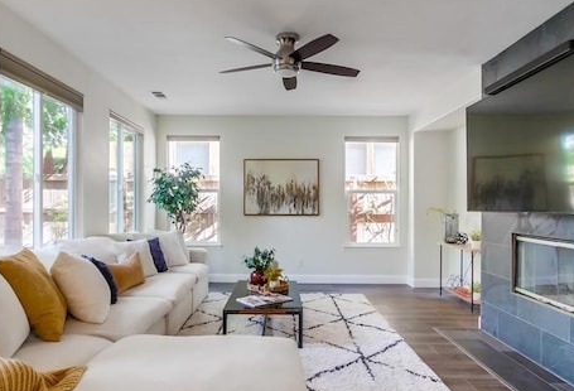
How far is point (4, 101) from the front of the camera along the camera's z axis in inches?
105

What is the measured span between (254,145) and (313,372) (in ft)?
12.1

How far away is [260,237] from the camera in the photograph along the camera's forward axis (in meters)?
5.64

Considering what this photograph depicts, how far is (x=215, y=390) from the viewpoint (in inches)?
55.2

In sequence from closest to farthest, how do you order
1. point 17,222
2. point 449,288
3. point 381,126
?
1. point 17,222
2. point 449,288
3. point 381,126

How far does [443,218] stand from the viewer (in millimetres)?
5448

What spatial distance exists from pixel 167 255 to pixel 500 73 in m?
3.56

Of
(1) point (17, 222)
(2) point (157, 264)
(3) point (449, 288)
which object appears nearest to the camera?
(1) point (17, 222)

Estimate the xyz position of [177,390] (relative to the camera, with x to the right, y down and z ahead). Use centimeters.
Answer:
(-40, 72, 139)

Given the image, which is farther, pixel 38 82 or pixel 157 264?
pixel 157 264

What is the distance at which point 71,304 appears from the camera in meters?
2.23

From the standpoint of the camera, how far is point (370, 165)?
580 centimetres

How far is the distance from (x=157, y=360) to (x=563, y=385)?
2.56 meters

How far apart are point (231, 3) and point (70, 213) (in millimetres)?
2375

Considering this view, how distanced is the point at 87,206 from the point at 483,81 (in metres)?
3.89

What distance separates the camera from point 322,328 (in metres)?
3.52

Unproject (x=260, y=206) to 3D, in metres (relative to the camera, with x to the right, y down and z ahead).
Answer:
(-0.39, 0.16, 5.66)

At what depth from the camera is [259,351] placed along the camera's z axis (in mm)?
1815

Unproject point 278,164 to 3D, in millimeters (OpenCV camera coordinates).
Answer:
(-136, -447, 5674)

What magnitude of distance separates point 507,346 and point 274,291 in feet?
6.46

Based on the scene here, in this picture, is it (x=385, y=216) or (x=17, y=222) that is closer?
(x=17, y=222)

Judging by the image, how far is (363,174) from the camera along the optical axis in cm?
579
